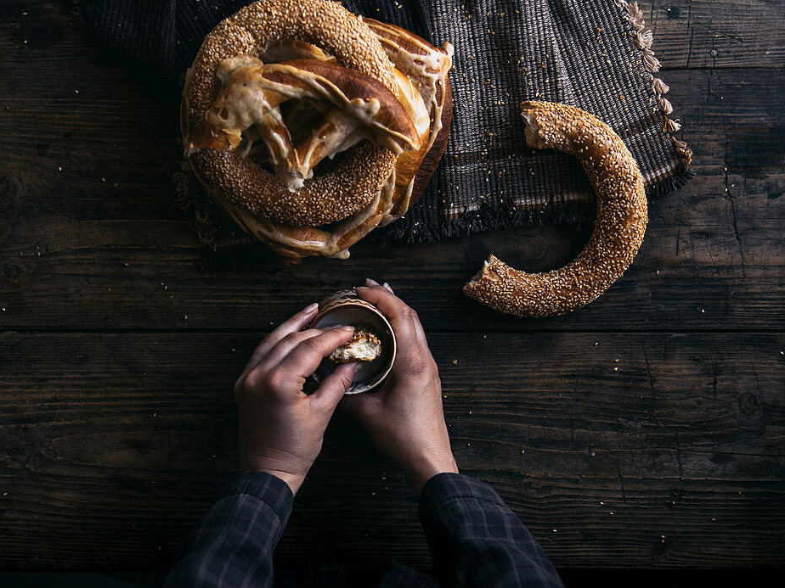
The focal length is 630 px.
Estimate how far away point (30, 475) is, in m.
0.531
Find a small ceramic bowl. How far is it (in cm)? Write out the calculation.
Position in the image: (358, 318)
Edges: (339, 290), (376, 386)
Size in pixels = sqrt((376 - 339)^2 + (386 - 290)^2) = 103 px
Actual size ≈ 7.5 cm
Depth = focal length * actual size / size in pixels = 630 * 7.5 / 103 = 45.9 cm
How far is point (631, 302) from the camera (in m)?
0.531
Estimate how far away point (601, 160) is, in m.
0.490
